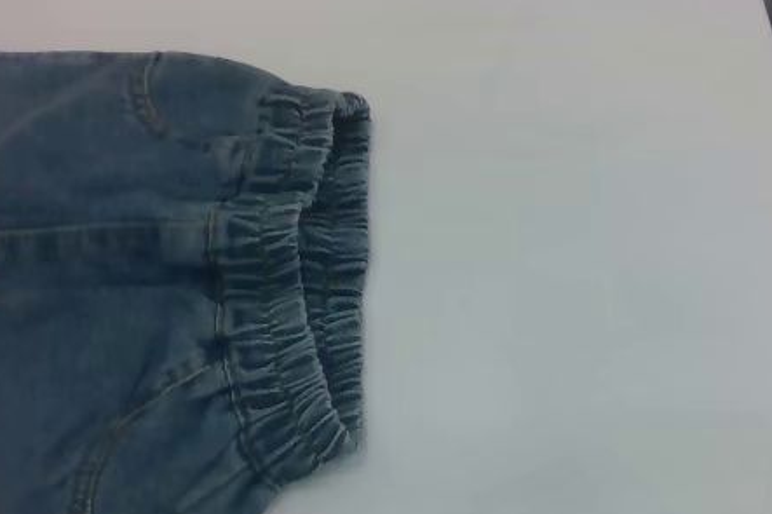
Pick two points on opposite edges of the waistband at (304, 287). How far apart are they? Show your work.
Actual span ≈ 6.8 cm
Edges: (220, 287), (363, 287)
Apparent span = 363 − 220 = 143 px
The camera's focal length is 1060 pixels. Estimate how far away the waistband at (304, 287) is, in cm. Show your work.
Distance = focal length × actual span ÷ apparent span = 1060 × 6.8 ÷ 143 = 50.4 cm
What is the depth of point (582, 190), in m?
0.563
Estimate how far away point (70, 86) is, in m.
0.569
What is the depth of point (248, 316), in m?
0.500
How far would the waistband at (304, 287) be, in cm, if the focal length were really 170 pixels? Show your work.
Distance = focal length × actual span ÷ apparent span = 170 × 6.8 ÷ 143 = 8.1 cm
